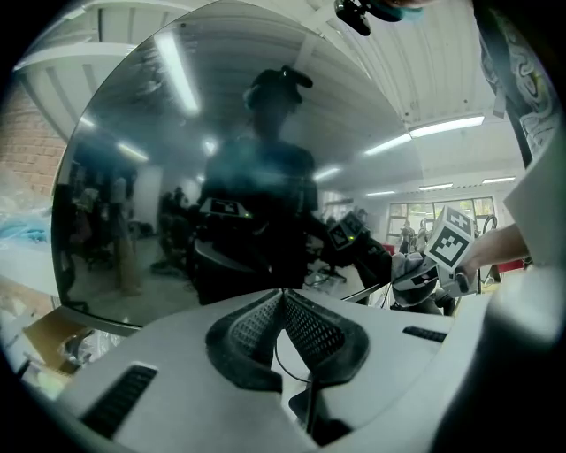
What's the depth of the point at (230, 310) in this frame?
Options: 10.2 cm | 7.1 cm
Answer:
7.1 cm
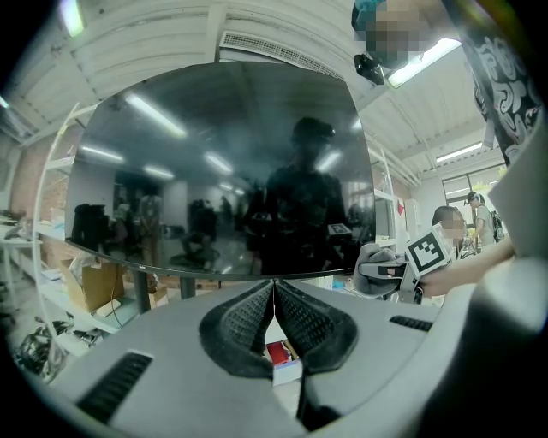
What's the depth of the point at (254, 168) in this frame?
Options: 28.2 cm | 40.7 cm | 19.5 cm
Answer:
28.2 cm
